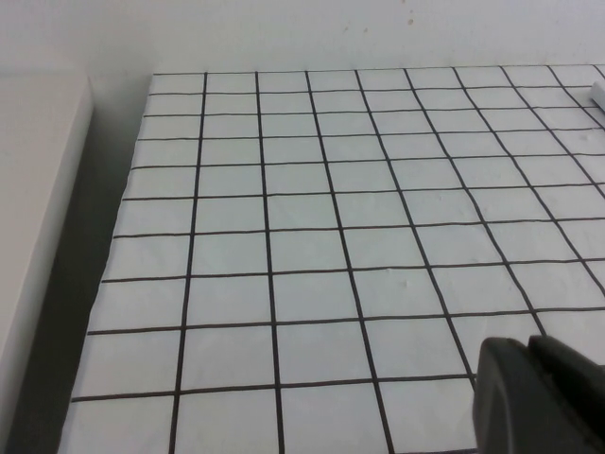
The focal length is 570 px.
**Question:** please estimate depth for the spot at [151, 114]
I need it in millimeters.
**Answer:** It's about 498 mm away.

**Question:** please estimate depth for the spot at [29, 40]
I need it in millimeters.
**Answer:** It's about 531 mm away.

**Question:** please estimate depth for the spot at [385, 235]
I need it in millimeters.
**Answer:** It's about 389 mm away.

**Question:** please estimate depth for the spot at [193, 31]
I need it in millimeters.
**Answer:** It's about 541 mm away.

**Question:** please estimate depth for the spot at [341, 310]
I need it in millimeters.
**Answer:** It's about 334 mm away.

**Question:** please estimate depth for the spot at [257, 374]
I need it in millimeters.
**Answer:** It's about 296 mm away.

